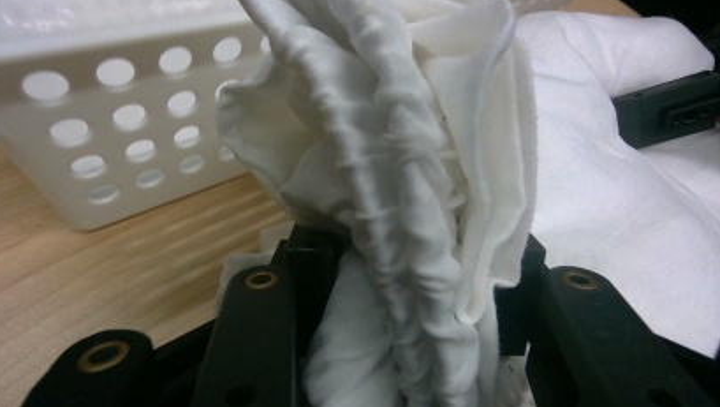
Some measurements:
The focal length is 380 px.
### Estimate how far from the lens the surface at column 594, row 103 is.
A: 14.4 cm B: 8.2 cm
A

### How far is it from the surface at column 594, row 103 over to the surface at column 108, row 101?
A: 33.7 cm B: 3.8 cm C: 7.8 cm D: 16.2 cm
D

### Of the surface at column 150, row 136 and the surface at column 513, row 196, which one is farther from the camera?
A: the surface at column 150, row 136 B: the surface at column 513, row 196
A

### So how far is the surface at column 203, row 25 from the surface at column 414, row 50?
A: 3.4 cm B: 11.4 cm C: 6.2 cm
C

